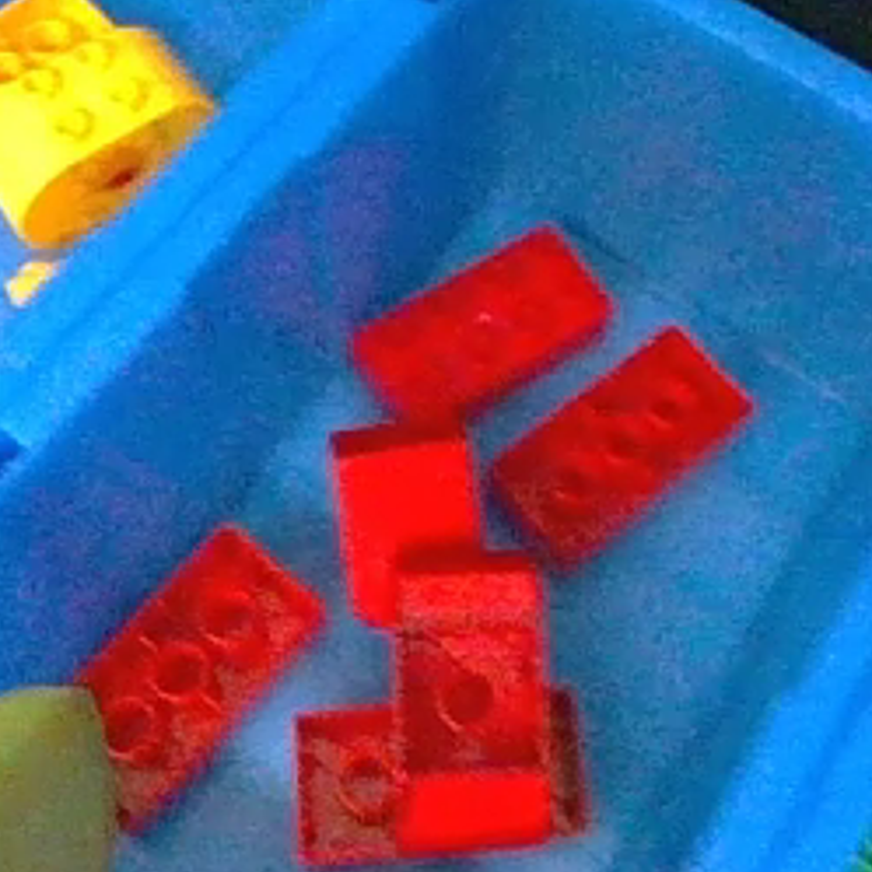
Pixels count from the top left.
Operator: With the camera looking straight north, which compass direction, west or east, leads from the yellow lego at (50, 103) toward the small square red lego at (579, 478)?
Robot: east
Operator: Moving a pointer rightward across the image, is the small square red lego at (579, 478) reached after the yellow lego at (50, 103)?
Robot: yes
